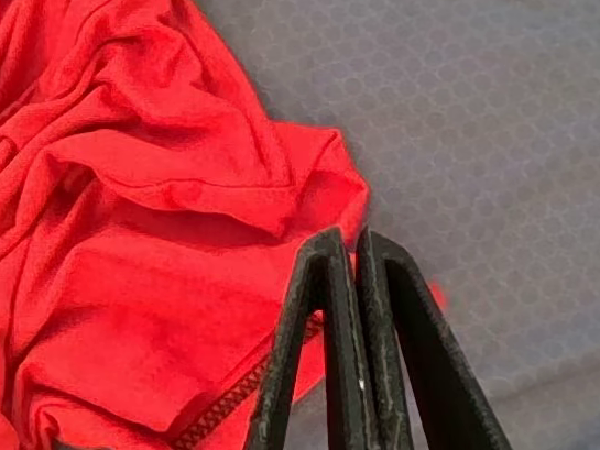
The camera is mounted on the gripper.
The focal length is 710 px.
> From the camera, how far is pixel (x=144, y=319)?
0.252 metres
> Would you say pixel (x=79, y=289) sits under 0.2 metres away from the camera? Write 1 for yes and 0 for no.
0
